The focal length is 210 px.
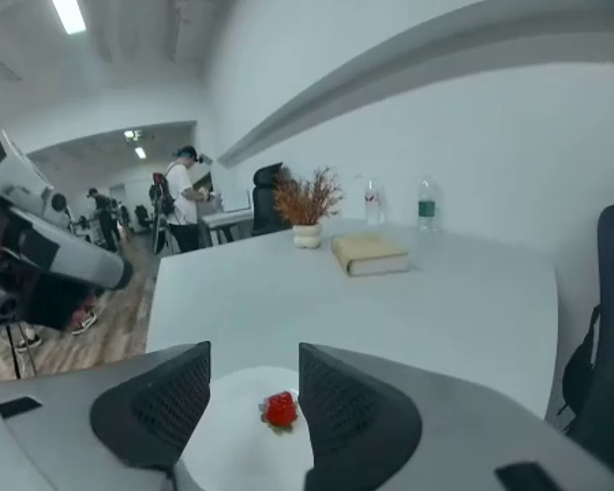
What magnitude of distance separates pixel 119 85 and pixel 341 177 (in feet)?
10.138

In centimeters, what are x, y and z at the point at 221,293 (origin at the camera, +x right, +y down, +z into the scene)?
(-19.1, 11.2, 43.3)

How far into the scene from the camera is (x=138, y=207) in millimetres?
3573

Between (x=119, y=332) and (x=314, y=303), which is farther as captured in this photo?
(x=119, y=332)

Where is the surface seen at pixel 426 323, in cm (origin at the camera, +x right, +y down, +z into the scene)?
(19.3, 12.0, 30.8)

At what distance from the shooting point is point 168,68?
6.213 feet

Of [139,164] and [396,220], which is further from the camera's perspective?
[139,164]

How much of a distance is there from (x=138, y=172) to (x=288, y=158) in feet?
13.396

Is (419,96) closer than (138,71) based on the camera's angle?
Yes

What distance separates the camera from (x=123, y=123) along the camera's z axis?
173.3 cm

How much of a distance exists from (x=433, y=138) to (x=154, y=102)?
3092mm

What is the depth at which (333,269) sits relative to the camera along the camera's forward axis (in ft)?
1.772

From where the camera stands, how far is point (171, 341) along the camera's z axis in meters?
0.271

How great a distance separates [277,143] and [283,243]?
3.740 ft

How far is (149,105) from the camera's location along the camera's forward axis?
188.2 cm

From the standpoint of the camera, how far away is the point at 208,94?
7.271ft

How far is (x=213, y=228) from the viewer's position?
1693 millimetres

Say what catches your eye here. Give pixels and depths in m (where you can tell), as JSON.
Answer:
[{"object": "book", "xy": [371, 254], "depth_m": 0.499}, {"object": "strawberry", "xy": [281, 408], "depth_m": 0.162}, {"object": "plate", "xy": [234, 475]}, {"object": "potted plant", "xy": [306, 203], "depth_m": 0.679}]
